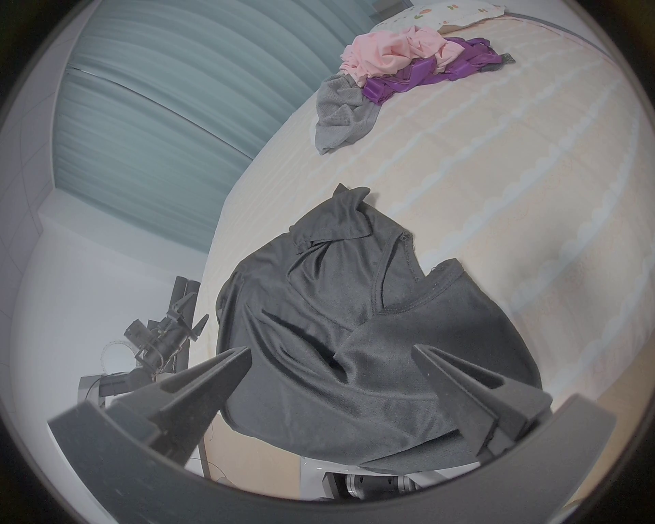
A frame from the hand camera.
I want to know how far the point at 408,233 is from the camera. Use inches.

about 7.0 in

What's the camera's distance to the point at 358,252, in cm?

about 21.4 cm

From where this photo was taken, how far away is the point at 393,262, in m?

about 0.180 m

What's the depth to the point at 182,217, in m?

about 1.734 m

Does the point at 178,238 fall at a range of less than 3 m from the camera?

yes

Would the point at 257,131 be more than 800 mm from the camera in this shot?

yes

